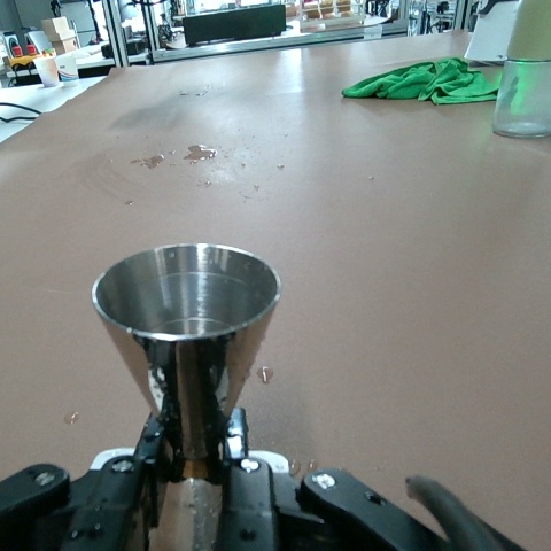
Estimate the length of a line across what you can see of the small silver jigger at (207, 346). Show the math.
Real size ≈ 4.0 cm
Edge pixels: (136, 382), (270, 316)
Size in the image = √((270 - 136)² + (382 - 316)²) = 149 px
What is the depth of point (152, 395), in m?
0.123
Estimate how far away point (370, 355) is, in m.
0.251
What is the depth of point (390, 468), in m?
0.191
